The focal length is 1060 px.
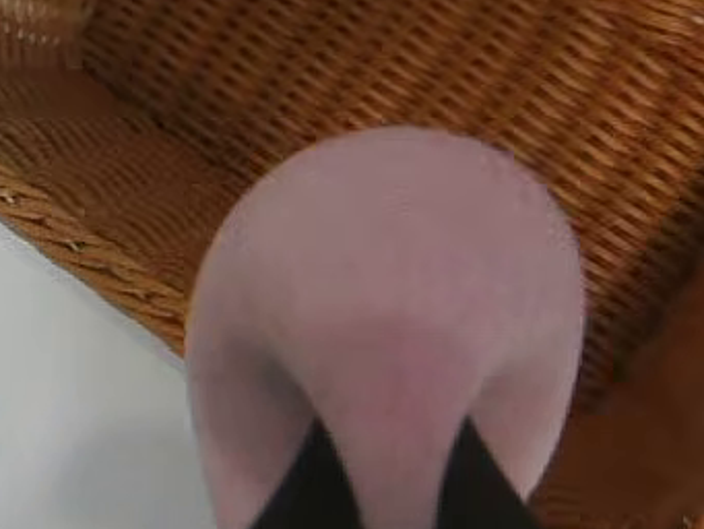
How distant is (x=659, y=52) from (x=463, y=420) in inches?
10.14

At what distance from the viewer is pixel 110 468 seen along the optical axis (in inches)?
14.39

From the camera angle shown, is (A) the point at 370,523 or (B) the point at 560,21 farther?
(B) the point at 560,21

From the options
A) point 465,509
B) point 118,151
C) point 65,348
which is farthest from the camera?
point 65,348

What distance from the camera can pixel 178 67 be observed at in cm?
35.9

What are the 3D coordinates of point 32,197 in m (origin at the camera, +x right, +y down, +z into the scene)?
(-0.078, -0.017, 0.263)

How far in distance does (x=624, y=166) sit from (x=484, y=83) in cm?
5.3

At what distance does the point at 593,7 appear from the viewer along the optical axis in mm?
335

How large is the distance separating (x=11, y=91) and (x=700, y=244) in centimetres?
21.6

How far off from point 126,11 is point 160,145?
5.5 centimetres

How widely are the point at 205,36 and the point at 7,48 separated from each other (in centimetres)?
6.4

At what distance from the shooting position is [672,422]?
0.291 meters

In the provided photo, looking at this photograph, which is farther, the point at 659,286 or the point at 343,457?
the point at 659,286

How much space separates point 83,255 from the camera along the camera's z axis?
0.849ft

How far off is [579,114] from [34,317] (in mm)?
198

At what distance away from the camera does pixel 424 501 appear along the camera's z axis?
0.312 ft

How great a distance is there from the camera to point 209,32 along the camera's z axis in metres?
0.358

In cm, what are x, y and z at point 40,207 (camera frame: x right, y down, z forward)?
(-7.6, -1.4, 26.2)

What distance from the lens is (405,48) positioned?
34.8 cm

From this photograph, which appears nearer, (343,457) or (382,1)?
(343,457)

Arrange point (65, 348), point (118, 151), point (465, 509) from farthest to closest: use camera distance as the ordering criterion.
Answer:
point (65, 348) → point (118, 151) → point (465, 509)

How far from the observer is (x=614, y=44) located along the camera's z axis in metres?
0.337

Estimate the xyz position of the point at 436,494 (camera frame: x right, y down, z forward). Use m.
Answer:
(0.008, 0.020, 0.095)
